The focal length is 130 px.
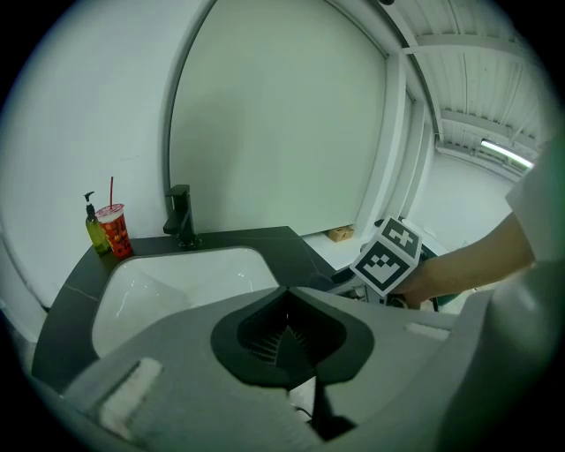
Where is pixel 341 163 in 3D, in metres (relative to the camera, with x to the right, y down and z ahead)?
(0.412, -0.420, 0.856)

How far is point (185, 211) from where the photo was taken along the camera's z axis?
0.308 m

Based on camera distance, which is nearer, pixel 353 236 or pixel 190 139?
pixel 190 139

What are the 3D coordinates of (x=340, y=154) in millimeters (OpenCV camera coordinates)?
(393, -473, 814)

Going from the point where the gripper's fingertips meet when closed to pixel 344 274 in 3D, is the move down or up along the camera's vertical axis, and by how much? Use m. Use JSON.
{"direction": "down", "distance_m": 0.062}

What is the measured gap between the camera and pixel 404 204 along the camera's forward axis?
202.9 cm

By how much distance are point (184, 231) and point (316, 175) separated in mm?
751

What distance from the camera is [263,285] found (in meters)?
0.316

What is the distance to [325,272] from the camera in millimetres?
364

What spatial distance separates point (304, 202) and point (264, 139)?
443 mm

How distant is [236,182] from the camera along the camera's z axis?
58.8 centimetres

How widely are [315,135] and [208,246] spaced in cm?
76.6

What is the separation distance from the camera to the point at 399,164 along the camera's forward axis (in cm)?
139.7

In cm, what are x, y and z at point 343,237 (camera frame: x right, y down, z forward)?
(57.8, 14.4, 119.8)

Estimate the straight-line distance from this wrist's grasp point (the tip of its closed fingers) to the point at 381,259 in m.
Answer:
0.110

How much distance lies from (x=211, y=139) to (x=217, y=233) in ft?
1.271

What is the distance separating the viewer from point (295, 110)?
0.554m

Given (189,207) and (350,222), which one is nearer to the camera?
(189,207)

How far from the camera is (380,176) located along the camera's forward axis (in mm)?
1037

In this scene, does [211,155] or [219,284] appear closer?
[219,284]

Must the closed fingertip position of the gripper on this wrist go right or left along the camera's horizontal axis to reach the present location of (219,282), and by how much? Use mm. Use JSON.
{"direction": "left", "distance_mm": 185}

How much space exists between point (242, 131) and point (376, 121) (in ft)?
3.802

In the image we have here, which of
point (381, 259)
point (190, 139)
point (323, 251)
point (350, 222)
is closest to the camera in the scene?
point (381, 259)

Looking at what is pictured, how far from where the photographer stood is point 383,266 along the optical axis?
0.130 metres

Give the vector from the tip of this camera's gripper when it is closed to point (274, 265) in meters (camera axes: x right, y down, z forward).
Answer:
(-0.033, 0.066, 0.252)

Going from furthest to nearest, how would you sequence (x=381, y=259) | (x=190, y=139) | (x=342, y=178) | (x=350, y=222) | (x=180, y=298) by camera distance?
(x=350, y=222)
(x=342, y=178)
(x=190, y=139)
(x=180, y=298)
(x=381, y=259)

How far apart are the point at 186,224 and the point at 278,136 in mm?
557
